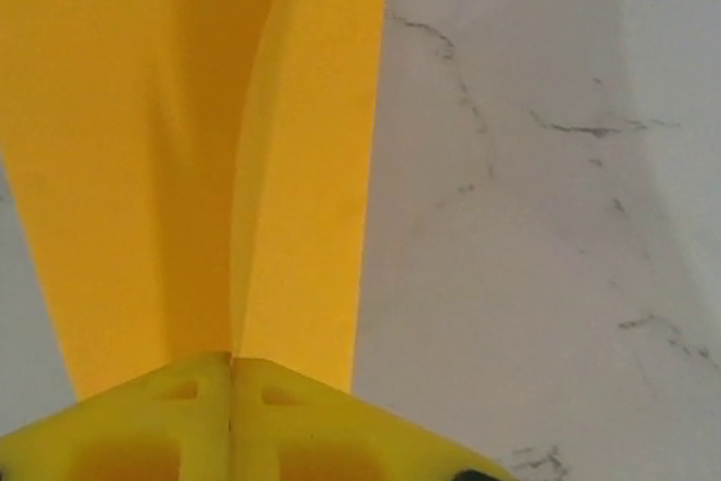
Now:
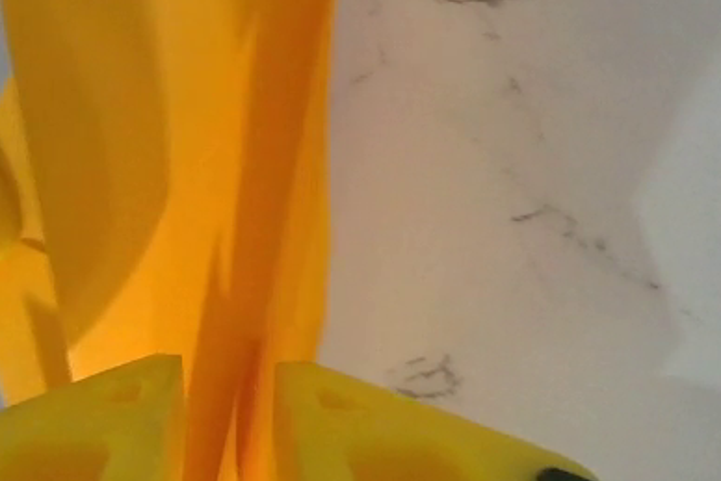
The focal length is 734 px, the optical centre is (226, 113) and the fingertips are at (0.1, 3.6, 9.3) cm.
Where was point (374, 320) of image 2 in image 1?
[480, 411]
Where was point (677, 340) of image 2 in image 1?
out of view
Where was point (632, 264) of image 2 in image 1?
out of view
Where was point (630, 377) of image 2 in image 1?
out of view
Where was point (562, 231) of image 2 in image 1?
[667, 338]
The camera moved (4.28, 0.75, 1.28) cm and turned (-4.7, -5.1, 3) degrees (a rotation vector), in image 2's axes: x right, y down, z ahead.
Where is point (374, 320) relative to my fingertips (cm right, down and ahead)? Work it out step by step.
Same point in image 1: (480, 411)
Lens distortion: small
Corrected for the turn = (480, 411) rotated by (4.7, 5.1, -3) degrees = (561, 337)
Disparity in x = 561 - 374 = 187 px
Pixels from centre = 561 - 226 = 335 px
Depth = (focal length * move right - pixels from centre * move ahead) / disparity = (734 * 4.28 - 335 * 1.28) / 187 = (3141.52 - 428.8) / 187 = 2712.72 / 187 = 14.5 cm
Right of the camera = (x - centre x) * depth / focal length = (374 - 226) * 14.5 / 734 = 2.9 cm
Down from the camera = (y - centre y) * depth / focal length = (320 - 113) * 14.5 / 734 = 4.1 cm
Offset = (right, down, depth) - fingertips = (2.9, 4.1, 14.5) - (0.1, 3.6, 9.3) = (2.8, 0.5, 5.2) cm
Would the fingertips close on that exact spot? no
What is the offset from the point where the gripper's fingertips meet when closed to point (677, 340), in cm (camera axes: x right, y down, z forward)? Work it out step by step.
Same point in image 1: out of view, so can't triangulate
Estimated depth ≈ 11.0 cm
Right of the camera = (x - centre x) * depth / focal length = (677 - 226) * 11.0 / 734 = 6.8 cm
Down from the camera = (y - centre y) * depth / focal length = (340 - 113) * 11.0 / 734 = 3.4 cm
Offset = (right, down, depth) - fingertips = (6.8, 3.4, 11.0) - (0.1, 3.6, 9.3) = (6.7, -0.2, 1.7) cm
Would the fingertips close on that exact spot? no
